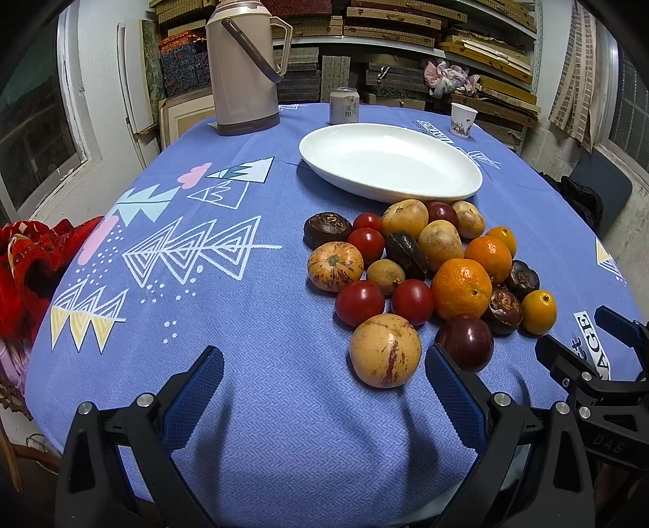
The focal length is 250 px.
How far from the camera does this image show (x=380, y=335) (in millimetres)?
131

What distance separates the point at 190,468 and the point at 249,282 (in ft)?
0.489

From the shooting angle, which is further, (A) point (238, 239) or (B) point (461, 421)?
(A) point (238, 239)

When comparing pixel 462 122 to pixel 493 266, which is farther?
pixel 462 122

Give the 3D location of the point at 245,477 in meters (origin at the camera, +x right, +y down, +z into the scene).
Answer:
(-0.045, 0.113, 0.102)

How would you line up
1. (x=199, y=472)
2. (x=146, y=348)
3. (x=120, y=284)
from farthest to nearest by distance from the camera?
(x=120, y=284) → (x=146, y=348) → (x=199, y=472)

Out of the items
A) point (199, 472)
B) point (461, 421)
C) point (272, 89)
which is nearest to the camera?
point (461, 421)

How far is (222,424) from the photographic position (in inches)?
4.84

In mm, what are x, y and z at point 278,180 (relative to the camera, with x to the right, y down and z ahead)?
(-64, -129, 312)

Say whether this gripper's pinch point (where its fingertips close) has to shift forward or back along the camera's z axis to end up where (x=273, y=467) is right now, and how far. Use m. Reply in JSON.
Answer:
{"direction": "back", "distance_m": 0.024}

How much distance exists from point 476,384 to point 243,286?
0.176 meters

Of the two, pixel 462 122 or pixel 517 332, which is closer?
pixel 517 332

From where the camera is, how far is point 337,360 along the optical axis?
0.155 m

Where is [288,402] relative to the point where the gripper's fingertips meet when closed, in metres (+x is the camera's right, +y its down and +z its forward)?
(-0.022, 0.041, 0.005)

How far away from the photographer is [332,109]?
0.456 meters

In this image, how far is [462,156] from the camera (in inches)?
12.58

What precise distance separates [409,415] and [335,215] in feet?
0.569

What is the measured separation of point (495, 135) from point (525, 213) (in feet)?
4.782

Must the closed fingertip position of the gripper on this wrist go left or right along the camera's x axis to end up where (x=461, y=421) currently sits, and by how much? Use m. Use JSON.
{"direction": "right", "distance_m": 0.049}

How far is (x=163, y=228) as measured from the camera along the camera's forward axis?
0.252 meters

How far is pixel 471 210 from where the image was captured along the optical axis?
0.227 m

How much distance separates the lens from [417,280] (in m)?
0.167

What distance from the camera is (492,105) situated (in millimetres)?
1003

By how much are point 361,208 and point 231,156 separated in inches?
10.87

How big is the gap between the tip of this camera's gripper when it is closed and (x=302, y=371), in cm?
3.4

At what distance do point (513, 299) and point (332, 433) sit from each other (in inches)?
6.71

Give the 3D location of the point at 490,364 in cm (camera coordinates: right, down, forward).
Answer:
(12.1, 6.4, 14.6)
